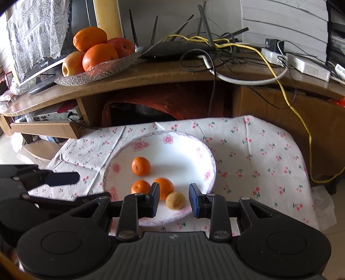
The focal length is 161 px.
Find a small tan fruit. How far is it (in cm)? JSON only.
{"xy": [175, 201], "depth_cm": 20.7}
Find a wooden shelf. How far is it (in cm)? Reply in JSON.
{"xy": [150, 75], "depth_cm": 29.3}
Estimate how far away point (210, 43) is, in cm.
36.6
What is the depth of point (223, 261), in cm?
4.2
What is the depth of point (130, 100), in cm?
41.7
